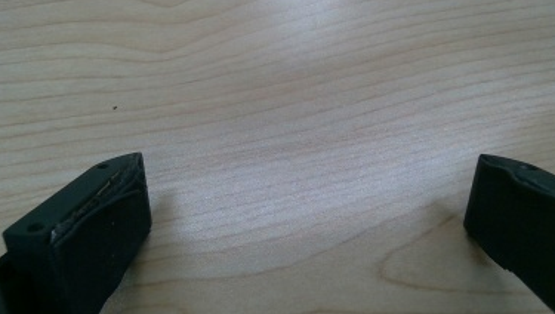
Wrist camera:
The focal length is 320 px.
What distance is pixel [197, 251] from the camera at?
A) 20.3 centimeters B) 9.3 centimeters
B)
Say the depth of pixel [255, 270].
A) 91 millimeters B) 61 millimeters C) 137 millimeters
A)
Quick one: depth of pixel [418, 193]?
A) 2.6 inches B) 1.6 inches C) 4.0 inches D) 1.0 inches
C)
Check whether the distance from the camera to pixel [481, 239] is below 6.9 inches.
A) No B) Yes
B)
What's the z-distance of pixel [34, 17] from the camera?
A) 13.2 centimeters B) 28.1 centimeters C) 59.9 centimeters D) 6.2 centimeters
A)
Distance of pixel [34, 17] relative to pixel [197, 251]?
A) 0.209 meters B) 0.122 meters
B)
